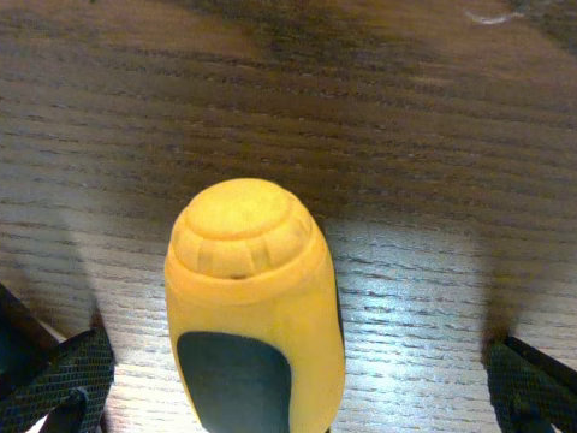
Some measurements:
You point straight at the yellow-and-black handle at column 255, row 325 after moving 1 centimetre left and 4 centimetres up.
